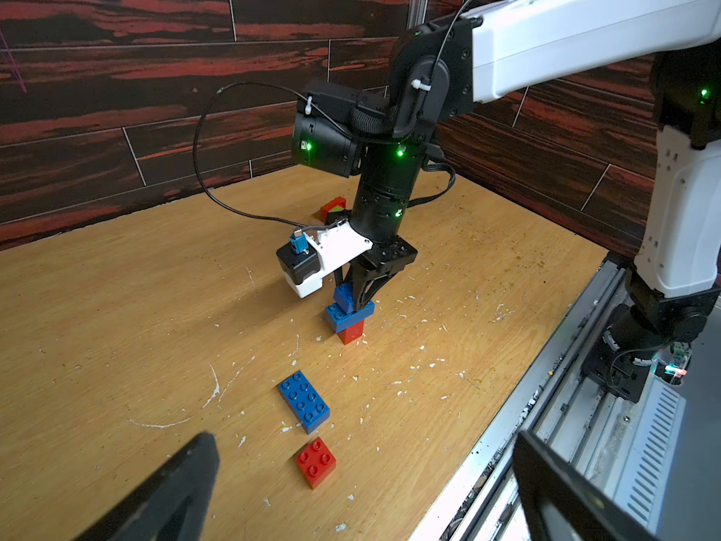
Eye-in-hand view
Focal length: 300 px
Input: What's the camera depth reading for the wider blue studded brick at (351,318)?
Output: 16.0 inches
Input: What's the distance to point (404,366) from the camera position?
Output: 16.8 inches
Input: How far is point (43,521) from me, looking through this camera?
Output: 10.8 inches
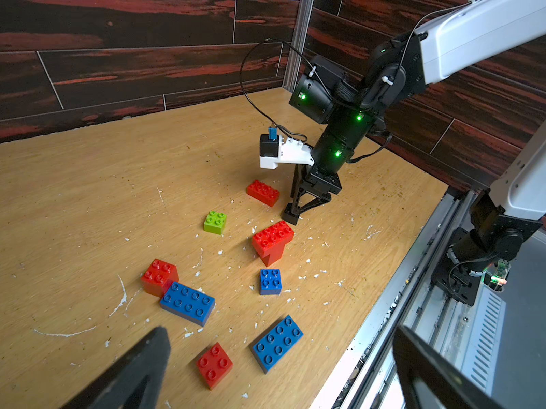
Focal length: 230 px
Input: What's the camera depth reading for the red oblong brick at (262,192)?
Output: 18.7 inches
Input: What's the distance to point (191,332) from the camera position?
Output: 11.8 inches
Input: How far is point (12,315) from me, looking through this camera?
Output: 11.0 inches
